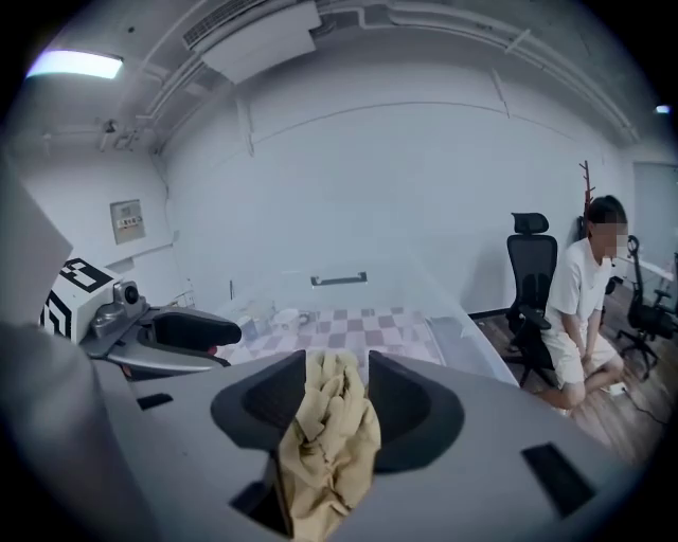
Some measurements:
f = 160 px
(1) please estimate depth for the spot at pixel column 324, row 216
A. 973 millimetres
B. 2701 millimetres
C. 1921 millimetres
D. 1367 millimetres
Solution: D
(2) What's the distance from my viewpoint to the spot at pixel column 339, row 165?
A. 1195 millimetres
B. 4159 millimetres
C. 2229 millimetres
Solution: A
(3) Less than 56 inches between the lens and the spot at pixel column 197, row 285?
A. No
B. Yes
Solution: A
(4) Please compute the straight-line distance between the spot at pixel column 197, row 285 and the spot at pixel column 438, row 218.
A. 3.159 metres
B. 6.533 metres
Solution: A
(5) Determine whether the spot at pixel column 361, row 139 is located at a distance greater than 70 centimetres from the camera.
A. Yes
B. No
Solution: A
